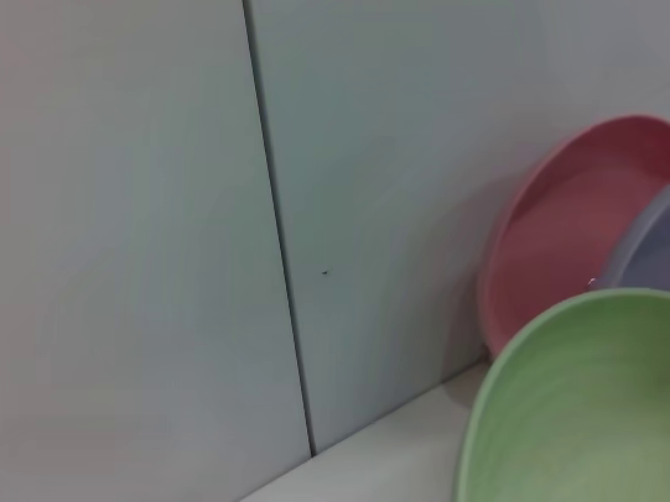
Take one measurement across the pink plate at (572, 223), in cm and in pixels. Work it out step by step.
Real size ≈ 17.3 cm
Edge pixels: (484, 339), (644, 116)
Apparent size = √((644 - 484)² + (339 - 116)²) = 274 px
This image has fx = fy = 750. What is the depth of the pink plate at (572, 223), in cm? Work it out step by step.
Depth = focal length · real size / apparent size = 750 · 17.3 / 274 = 47.4 cm
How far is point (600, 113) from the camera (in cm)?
54.7
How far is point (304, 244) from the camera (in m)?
0.439
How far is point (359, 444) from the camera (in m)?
0.515
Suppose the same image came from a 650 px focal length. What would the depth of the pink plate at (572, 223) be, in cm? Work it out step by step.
Depth = focal length · real size / apparent size = 650 · 17.3 / 274 = 41.0 cm
